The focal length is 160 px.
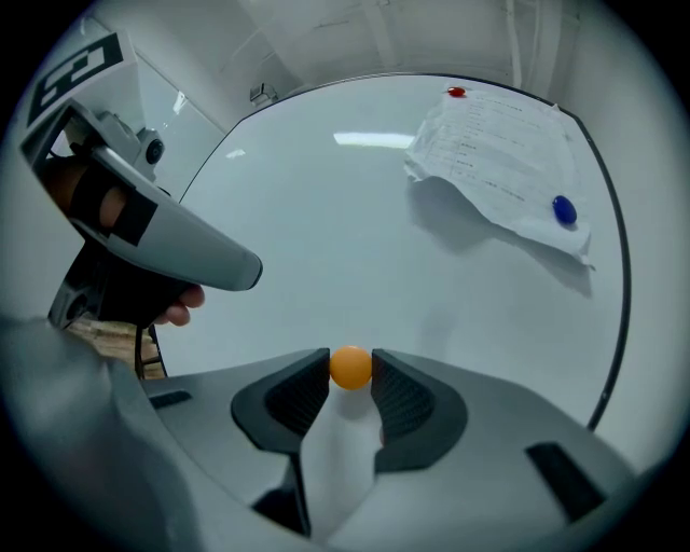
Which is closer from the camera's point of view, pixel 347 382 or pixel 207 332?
pixel 347 382

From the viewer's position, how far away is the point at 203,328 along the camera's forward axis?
0.618 feet

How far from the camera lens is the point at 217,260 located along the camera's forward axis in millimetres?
63

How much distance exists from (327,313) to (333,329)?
14 millimetres

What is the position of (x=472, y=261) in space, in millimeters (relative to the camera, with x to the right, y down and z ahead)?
(92, -8, 104)

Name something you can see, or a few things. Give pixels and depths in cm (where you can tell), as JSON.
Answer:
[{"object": "small round orange magnet", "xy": [350, 367], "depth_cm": 11.0}, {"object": "red magnet", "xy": [456, 93]}, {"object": "whiteboard", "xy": [355, 226], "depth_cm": 14.4}]

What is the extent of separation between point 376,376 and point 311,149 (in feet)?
0.939

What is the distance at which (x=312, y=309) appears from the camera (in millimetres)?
137

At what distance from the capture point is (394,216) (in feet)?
0.440

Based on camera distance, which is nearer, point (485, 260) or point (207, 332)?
point (485, 260)

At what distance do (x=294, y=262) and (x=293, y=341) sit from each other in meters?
0.074

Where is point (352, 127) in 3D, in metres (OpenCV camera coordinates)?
(0.006, -0.211, 0.191)

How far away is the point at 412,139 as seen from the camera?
151 mm

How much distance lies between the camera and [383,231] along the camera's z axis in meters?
0.134

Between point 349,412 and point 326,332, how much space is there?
0.067m

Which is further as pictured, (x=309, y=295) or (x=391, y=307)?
(x=309, y=295)

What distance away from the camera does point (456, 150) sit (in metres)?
0.127

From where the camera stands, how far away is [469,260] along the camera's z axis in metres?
0.105
